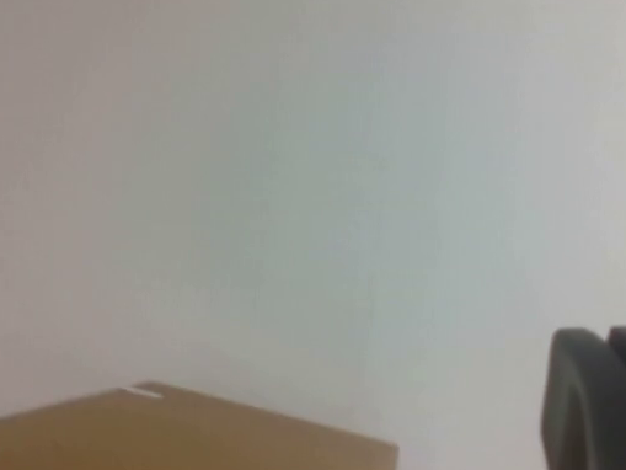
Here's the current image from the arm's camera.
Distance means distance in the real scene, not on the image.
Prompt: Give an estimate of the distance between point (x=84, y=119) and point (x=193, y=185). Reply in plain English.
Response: The segment joining point (x=84, y=119) and point (x=193, y=185) has a length of 0.123 meters.

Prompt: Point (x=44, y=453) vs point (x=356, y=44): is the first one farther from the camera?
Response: No.

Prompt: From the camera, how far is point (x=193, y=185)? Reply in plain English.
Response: The camera sees point (x=193, y=185) at a depth of 0.716 meters.

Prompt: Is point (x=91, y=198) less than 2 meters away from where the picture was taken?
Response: Yes.

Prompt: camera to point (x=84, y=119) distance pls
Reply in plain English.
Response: Point (x=84, y=119) appears at a camera distance of 0.721 meters.

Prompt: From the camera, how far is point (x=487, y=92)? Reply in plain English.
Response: Point (x=487, y=92) has a depth from the camera of 0.661 meters.

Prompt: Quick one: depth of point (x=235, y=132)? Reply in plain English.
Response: Seen from the camera, point (x=235, y=132) lies at a depth of 0.704 meters.

